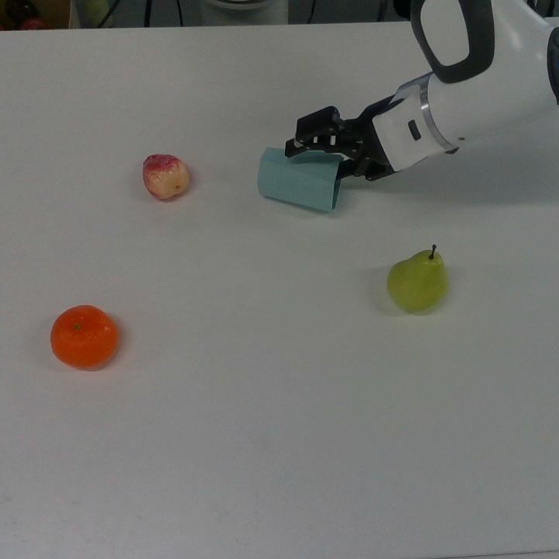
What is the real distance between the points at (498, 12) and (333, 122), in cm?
21.9
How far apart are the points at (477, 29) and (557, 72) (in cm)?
8.7
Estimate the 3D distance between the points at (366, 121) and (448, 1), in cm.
17.5
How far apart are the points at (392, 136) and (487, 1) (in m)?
0.155
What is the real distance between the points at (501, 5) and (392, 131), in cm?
15.6
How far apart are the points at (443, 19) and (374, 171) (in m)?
0.267
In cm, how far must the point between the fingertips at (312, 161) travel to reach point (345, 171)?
4.6
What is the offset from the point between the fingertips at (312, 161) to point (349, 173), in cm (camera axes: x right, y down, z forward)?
5.0, 1.5, 0.2
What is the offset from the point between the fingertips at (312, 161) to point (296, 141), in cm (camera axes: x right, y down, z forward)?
-2.2, -1.6, -5.4
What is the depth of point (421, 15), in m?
0.685
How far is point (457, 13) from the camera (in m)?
0.660
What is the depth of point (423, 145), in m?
0.740
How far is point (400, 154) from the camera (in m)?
0.729
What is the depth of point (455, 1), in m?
0.657
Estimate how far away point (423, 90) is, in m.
0.737
